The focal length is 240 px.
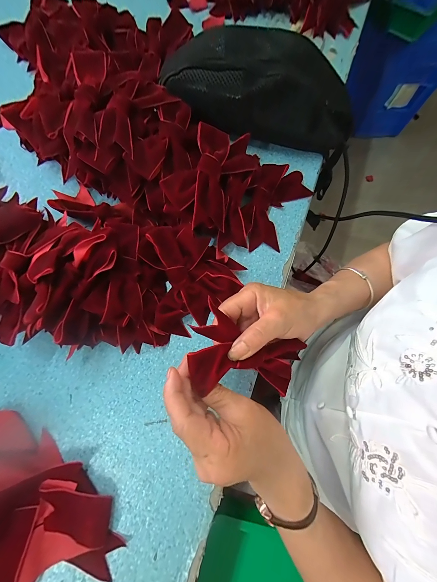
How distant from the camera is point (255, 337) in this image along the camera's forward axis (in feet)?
0.702

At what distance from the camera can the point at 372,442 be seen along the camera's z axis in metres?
0.194

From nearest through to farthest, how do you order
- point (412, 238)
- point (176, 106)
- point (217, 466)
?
point (217, 466) → point (412, 238) → point (176, 106)

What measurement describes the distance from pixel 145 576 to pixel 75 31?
711mm

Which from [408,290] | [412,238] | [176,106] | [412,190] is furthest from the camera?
[412,190]

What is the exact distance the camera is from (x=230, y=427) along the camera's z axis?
0.183 m

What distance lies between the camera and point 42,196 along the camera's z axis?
0.334 meters

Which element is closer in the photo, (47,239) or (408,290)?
(408,290)

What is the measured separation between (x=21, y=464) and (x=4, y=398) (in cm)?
7.7

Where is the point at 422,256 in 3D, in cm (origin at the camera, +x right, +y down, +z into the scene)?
(21.7, -3.7, 25.1)

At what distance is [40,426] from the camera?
0.877 feet

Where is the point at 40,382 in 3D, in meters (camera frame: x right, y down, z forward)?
(-0.212, 0.109, 0.280)

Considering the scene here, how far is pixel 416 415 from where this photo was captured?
6.76 inches

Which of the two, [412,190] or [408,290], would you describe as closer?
[408,290]

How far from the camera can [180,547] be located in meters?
0.240

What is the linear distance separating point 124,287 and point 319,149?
13.12 inches

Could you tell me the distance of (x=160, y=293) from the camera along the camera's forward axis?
0.291 meters

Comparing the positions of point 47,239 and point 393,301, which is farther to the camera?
point 47,239

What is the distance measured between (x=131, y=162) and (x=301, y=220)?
22.8 cm

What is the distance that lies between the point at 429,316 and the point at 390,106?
49.40 inches

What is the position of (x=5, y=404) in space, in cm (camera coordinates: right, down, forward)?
(-24.7, 13.2, 27.3)

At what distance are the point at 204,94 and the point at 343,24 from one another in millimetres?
328

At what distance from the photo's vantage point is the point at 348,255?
101.5cm
